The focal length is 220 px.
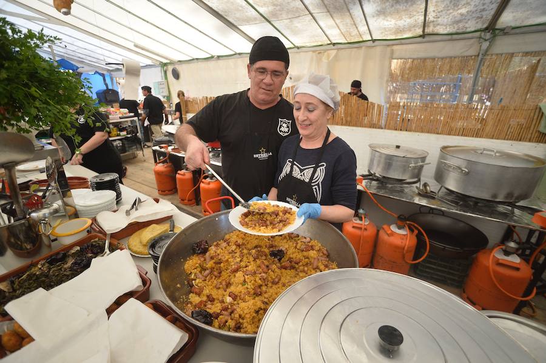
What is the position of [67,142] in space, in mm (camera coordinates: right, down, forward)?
(-3379, -647, 3594)

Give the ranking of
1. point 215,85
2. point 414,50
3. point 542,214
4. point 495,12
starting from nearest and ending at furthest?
point 542,214 → point 495,12 → point 414,50 → point 215,85

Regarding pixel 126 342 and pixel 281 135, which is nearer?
pixel 126 342

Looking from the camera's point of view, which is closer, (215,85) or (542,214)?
(542,214)

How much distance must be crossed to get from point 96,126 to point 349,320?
406 cm

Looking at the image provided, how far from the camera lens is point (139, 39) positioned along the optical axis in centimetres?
685

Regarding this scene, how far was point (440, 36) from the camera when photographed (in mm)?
3697

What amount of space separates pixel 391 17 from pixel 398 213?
322cm

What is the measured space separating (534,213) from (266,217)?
128 inches

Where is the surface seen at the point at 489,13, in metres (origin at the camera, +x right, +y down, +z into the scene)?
(2.98, -2.32, 3.02)

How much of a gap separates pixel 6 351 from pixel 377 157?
3.44 metres

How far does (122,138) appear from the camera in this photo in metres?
7.84

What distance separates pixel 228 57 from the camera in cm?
671

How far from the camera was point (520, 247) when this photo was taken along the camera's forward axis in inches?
91.4

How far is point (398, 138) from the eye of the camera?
13.2 ft

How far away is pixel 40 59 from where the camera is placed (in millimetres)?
1023

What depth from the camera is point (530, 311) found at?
104 inches

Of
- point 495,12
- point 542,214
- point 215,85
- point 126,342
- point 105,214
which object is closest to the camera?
point 126,342

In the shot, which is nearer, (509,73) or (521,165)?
(521,165)

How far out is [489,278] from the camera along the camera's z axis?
7.98 ft

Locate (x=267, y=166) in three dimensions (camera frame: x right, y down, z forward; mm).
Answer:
(-54, -158, 2275)

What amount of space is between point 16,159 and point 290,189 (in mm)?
1731

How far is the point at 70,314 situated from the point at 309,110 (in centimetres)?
174
